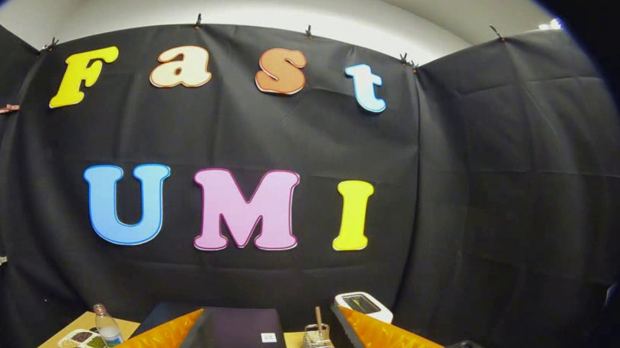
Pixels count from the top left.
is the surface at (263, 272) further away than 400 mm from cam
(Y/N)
Y
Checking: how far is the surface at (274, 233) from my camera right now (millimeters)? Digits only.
806
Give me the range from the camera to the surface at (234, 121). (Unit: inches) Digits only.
31.1
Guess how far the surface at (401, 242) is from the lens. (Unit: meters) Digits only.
0.978
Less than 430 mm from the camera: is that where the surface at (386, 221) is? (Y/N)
N
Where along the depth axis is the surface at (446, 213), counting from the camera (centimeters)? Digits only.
99.3
